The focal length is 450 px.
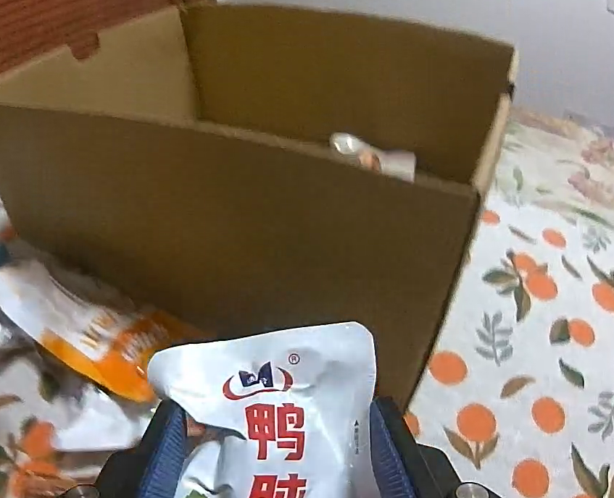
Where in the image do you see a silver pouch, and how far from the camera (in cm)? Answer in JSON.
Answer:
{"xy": [280, 468], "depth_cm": 10.3}

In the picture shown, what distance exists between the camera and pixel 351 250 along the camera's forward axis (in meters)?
0.149

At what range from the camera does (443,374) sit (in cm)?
21.6

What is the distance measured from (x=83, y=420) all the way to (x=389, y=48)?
12.72 inches

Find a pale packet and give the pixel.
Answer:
[374, 153]

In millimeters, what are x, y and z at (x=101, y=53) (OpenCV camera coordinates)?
(-163, -165, 314)

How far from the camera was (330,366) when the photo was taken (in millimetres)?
123

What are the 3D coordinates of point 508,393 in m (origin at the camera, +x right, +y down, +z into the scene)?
(0.106, 0.072, 0.206)

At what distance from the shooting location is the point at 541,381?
0.693 feet

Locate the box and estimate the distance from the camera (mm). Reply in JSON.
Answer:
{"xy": [229, 222], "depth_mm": 169}

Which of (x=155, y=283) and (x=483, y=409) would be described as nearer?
(x=483, y=409)

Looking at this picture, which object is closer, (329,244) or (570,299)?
(329,244)

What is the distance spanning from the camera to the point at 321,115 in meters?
0.384

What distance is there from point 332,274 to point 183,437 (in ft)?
0.259

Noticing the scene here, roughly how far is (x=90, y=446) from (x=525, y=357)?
0.226m

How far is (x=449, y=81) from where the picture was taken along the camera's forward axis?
314 mm

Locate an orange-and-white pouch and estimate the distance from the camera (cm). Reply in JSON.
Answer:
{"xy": [98, 331], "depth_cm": 19.4}

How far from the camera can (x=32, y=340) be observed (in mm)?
202

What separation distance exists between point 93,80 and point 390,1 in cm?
188.1

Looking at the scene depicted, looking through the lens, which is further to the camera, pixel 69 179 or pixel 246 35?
pixel 246 35

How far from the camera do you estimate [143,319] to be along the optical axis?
21.0cm
